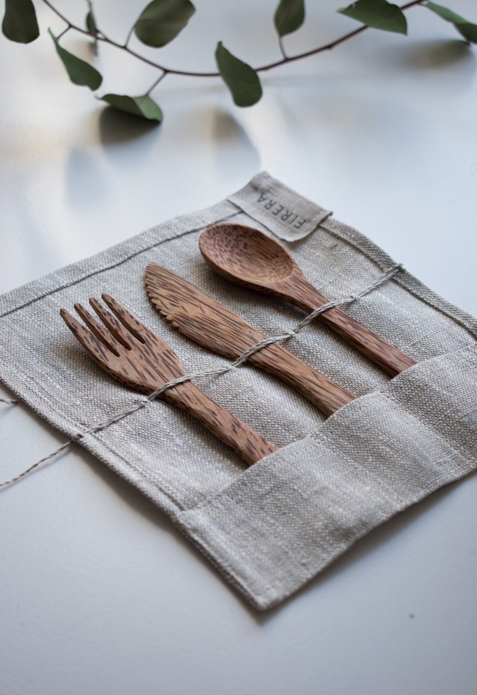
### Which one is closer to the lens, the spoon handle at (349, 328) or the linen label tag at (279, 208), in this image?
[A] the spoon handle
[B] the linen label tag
[A] the spoon handle

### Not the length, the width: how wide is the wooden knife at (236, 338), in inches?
0.7in

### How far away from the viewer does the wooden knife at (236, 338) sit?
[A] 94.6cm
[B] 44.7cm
[B] 44.7cm

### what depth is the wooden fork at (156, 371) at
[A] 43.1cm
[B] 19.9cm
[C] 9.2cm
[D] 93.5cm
[A] 43.1cm

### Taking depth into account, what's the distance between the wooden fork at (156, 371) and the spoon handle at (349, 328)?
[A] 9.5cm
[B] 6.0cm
[A] 9.5cm

